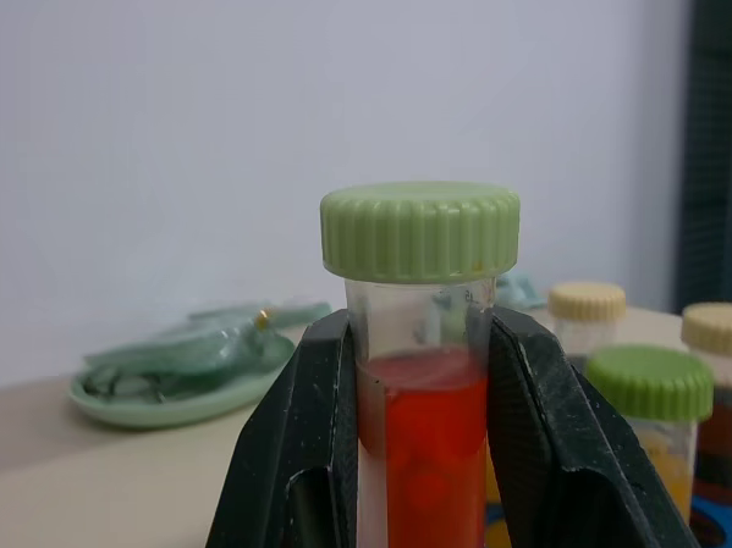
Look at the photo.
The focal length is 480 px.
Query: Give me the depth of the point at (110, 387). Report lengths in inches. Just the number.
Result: 15.5
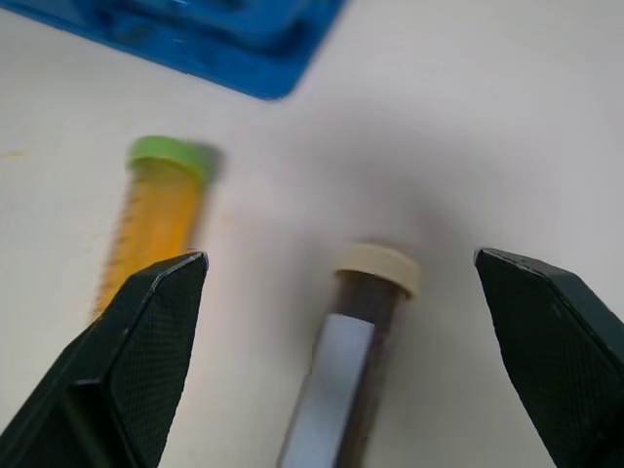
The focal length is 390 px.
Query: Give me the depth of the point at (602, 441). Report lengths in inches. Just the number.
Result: 2.3
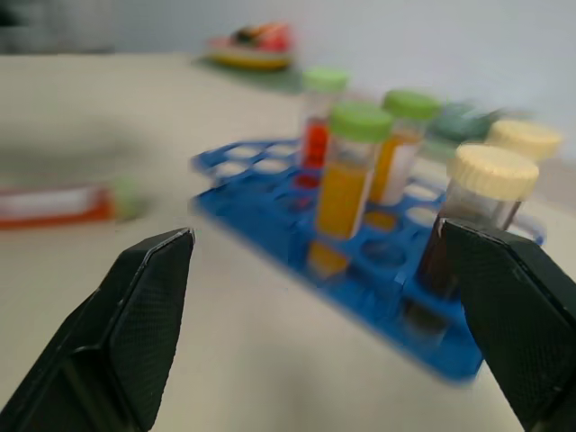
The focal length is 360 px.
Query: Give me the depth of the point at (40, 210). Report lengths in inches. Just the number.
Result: 10.0
